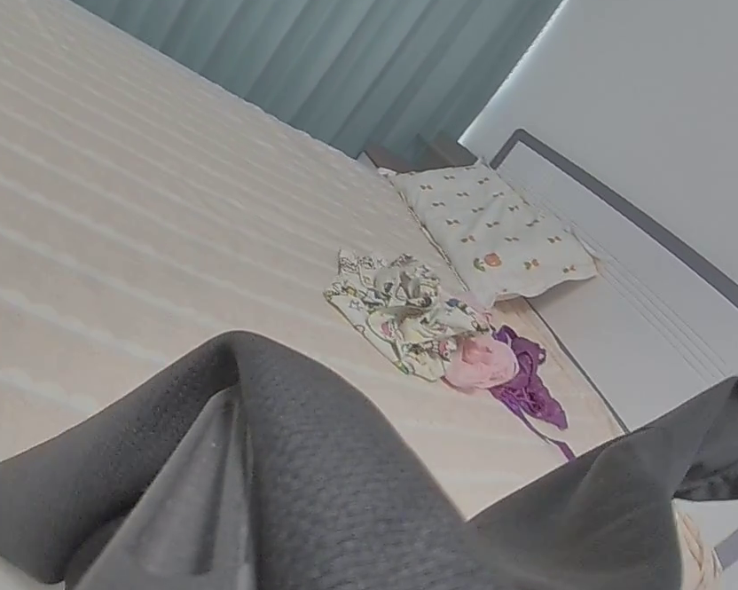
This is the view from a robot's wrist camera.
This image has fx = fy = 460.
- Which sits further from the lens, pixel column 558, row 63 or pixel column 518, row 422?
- pixel column 558, row 63
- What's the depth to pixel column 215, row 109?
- 106.6cm
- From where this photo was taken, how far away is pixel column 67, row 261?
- 40.7cm
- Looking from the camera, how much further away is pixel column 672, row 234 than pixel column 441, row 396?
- 44.7cm
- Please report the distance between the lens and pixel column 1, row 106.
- 46.5cm
